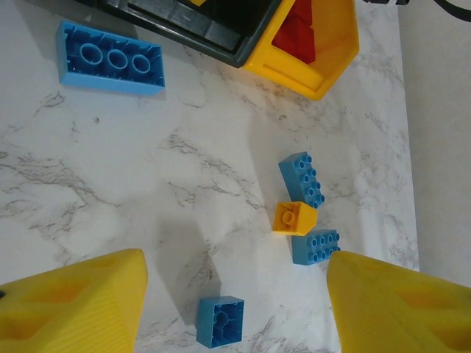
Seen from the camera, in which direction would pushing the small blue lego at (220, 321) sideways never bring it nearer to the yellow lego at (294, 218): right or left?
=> left
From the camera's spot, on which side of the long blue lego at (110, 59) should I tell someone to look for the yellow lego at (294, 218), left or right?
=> right
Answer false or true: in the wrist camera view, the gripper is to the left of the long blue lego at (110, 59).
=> false
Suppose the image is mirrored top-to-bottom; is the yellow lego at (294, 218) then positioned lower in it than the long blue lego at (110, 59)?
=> no
